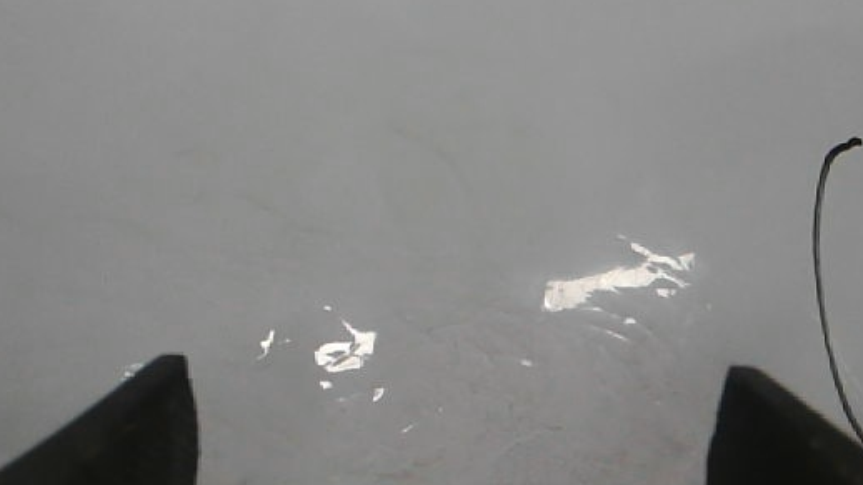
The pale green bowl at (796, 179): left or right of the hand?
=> Can't see any pale green bowl.
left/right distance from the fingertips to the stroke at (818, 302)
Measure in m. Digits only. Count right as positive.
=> 0.119
